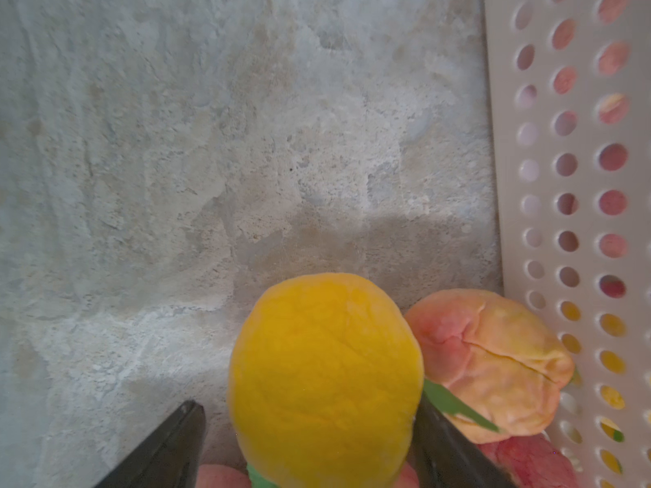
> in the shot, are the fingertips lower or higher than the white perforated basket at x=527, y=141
Lower.
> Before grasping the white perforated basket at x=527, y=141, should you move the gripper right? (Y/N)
Y.
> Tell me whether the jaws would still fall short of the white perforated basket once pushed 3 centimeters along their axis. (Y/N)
Y.
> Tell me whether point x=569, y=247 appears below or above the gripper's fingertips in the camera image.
Above.
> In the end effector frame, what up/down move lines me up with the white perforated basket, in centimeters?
7.5 up
